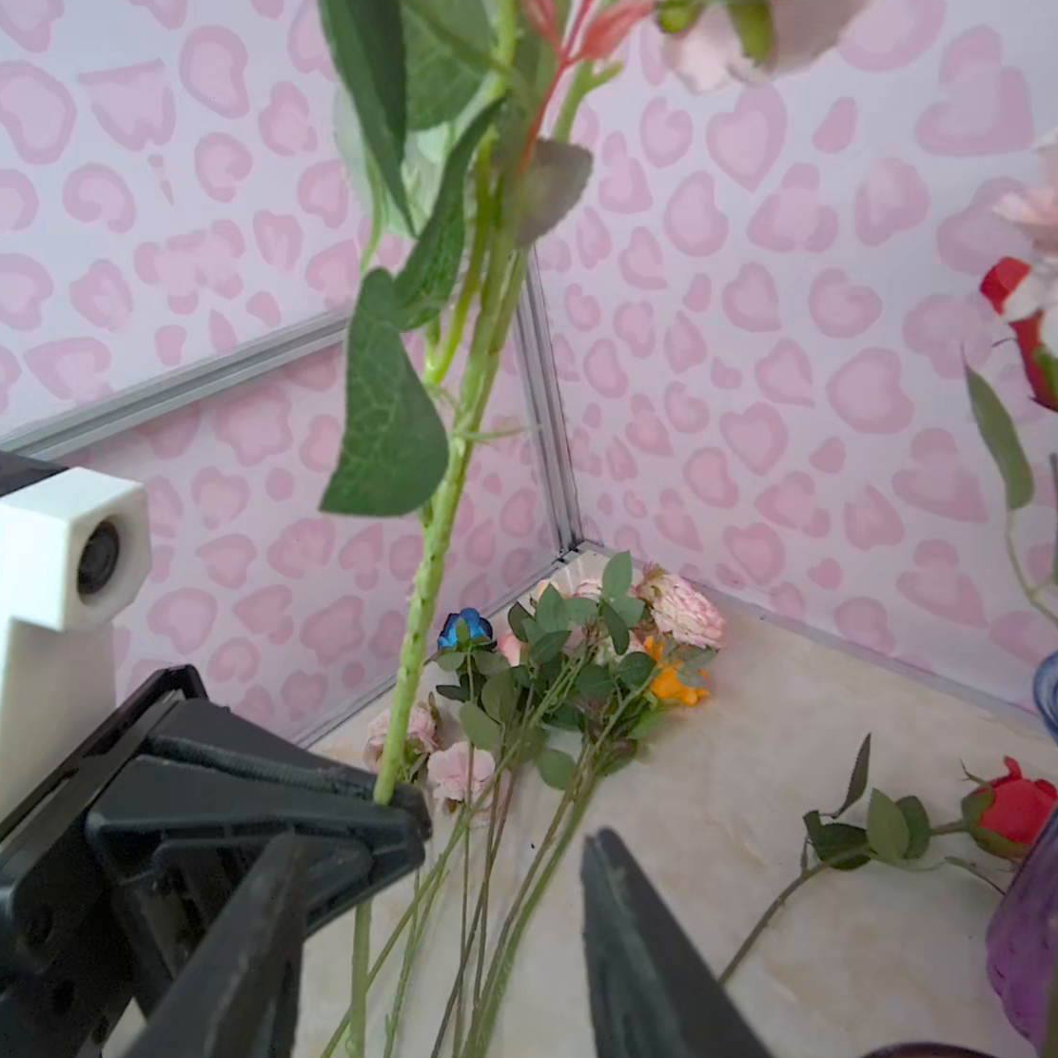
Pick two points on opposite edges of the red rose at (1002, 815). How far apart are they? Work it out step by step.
Real size: about 5.3 cm
Opposite edges: (982, 847), (1026, 779)
Size in pixels = sqrt((1026 - 982)^2 + (847 - 779)^2) = 81 px
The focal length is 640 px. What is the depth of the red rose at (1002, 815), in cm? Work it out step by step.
Depth = focal length * real size / size in pixels = 640 * 5.3 / 81 = 41.9 cm
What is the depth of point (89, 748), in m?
0.176
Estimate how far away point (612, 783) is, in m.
0.578
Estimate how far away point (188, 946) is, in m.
0.167
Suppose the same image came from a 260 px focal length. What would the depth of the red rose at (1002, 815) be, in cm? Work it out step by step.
Depth = focal length * real size / size in pixels = 260 * 5.3 / 81 = 17.0 cm
